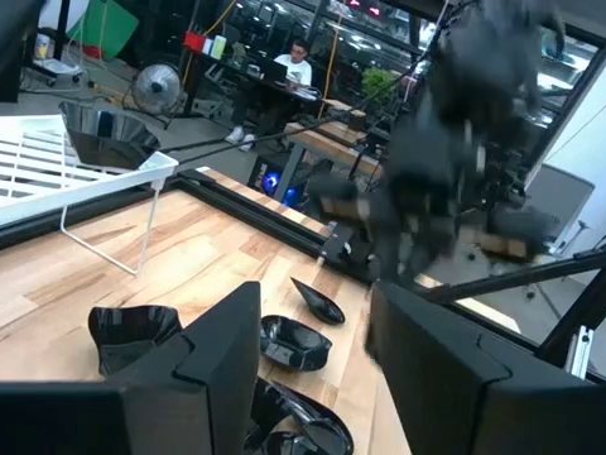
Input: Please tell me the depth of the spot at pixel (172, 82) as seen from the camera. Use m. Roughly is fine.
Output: 4.03 metres
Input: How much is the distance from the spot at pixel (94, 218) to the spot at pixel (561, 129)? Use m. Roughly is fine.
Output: 3.91 metres
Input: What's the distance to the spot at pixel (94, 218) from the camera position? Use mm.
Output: 584 millimetres
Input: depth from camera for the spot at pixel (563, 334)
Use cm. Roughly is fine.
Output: 67 centimetres
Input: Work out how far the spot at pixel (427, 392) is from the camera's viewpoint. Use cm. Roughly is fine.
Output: 8 centimetres
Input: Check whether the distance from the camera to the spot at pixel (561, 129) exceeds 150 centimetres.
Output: Yep
